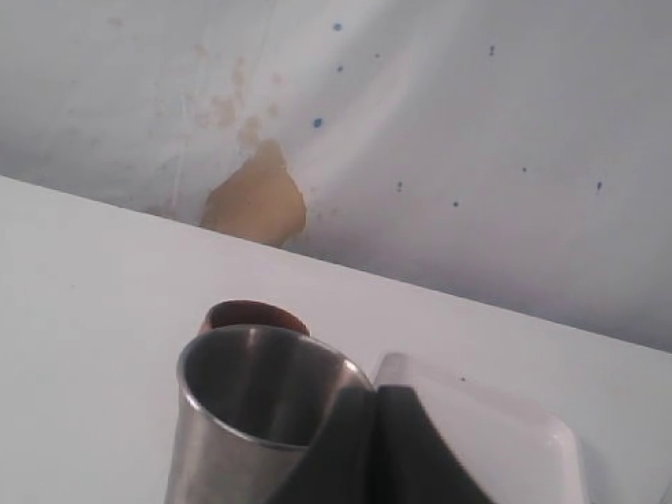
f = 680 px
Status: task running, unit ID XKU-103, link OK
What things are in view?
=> A metal cup, a reddish-brown cup, a white tray, a white table, a stained wall and a dark gripper
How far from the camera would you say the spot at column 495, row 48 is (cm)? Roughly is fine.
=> 74cm
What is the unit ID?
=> XKU-103
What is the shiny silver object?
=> A metal cup
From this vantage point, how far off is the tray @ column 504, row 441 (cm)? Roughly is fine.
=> 53cm
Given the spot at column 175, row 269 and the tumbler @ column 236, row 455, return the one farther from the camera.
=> the spot at column 175, row 269
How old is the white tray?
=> Can't tell from the photo
